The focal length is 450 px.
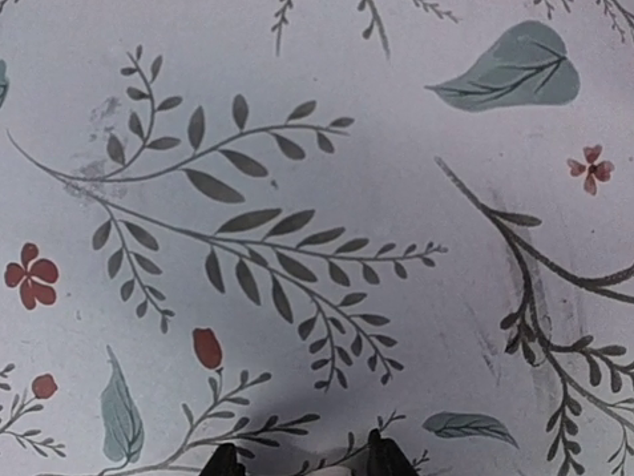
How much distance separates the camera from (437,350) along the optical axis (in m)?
0.092

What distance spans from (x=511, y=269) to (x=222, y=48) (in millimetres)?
76

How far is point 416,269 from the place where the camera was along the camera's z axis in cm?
9.1

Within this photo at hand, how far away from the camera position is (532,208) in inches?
3.46

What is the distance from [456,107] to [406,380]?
58mm

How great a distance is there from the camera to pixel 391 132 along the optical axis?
8.8 cm

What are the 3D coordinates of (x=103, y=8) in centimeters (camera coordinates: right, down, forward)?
(-4.9, -5.3, 8.8)

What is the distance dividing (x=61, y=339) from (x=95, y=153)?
4.6 centimetres

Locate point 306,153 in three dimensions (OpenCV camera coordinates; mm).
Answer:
(-2, -17, 89)

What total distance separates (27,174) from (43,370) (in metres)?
0.049

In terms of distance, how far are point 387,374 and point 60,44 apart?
0.107 m

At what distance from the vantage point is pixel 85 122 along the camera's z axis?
0.091m

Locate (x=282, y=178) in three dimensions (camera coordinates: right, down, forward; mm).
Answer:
(-7, -12, 90)

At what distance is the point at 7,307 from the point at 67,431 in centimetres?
3.6

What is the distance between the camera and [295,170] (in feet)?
0.294

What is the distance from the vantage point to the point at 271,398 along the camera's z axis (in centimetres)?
9.5

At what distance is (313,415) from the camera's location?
9.5 centimetres

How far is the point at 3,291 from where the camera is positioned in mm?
96
